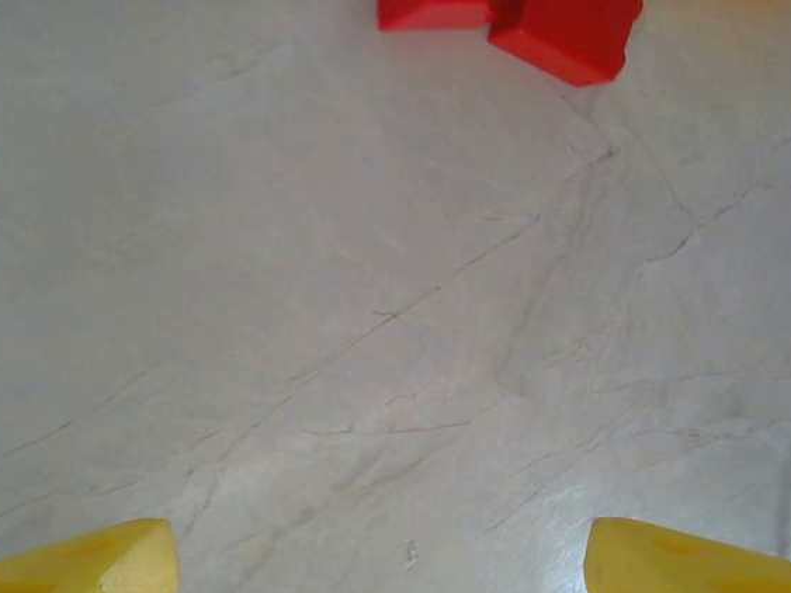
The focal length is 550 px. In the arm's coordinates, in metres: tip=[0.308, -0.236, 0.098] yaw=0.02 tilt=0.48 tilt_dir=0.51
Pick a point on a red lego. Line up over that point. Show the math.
Red lego: pixel (573, 38)
Spot straight below the gripper: (267, 402)
Error right in the picture ≈ 0.088 m
Error up in the picture ≈ 0.102 m
Picture right, in the arm's axes = (cos(yaw), sin(yaw)) = (cos(0.02), sin(0.02)) = (1.000, 0.020)
Picture up, in the arm's axes = (-sin(yaw), cos(yaw)) = (-0.020, 1.000)
Move = error right × picture right + error up × picture up = 0.088 × (1.000, 0.020) + 0.102 × (-0.020, 1.000) = (0.086, 0.104) m
Target = tip + move = (0.308, -0.236) + (0.086, 0.104) = (0.394, -0.132) m
Distance to move = √(0.086² + 0.104²) = 0.135 m
Lined up already (within 0.02 m)? 0.135 ≥ 0.02, so no
